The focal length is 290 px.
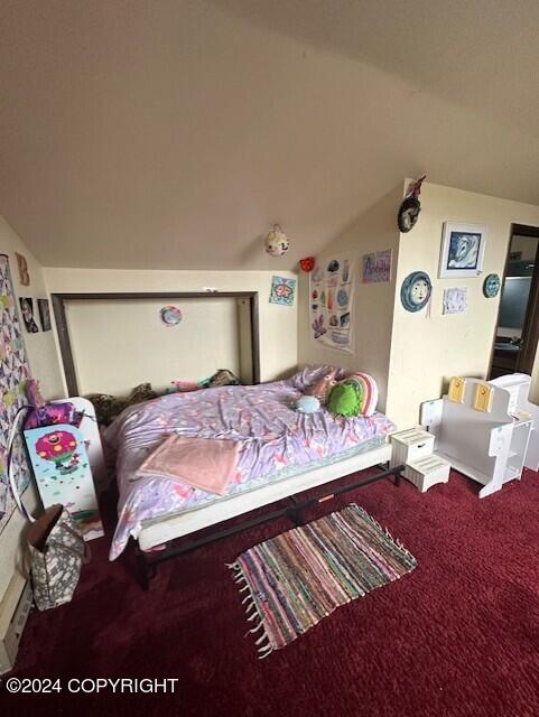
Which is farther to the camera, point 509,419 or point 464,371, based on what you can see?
point 464,371

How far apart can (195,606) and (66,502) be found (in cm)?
95

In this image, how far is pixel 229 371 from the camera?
337 centimetres

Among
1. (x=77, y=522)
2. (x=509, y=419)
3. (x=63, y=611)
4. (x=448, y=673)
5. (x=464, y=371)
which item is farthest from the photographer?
(x=464, y=371)

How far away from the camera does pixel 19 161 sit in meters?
1.38

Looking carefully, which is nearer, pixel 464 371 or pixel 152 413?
pixel 152 413

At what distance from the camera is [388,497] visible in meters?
2.07

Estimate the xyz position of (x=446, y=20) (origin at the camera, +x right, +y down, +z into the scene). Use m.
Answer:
(0.61, -1.17, 1.00)

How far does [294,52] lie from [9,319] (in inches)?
74.0

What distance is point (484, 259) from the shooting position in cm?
238

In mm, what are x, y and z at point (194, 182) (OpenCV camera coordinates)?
(-441, -1038, 1696)

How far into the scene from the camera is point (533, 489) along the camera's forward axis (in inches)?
85.4

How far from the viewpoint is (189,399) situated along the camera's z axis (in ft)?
8.34

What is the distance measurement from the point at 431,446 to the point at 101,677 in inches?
93.0

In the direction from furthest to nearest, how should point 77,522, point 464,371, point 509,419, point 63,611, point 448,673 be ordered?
1. point 464,371
2. point 509,419
3. point 77,522
4. point 63,611
5. point 448,673

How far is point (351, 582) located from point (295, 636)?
0.39m

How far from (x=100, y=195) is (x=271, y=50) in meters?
1.17

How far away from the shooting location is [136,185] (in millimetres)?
1658

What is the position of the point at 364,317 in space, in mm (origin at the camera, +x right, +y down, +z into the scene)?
(780, -335, 2363)

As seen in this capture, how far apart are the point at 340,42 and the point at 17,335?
2.12m

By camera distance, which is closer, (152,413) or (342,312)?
(152,413)

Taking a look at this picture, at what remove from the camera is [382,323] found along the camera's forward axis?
2.21m

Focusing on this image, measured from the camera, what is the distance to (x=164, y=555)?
146cm
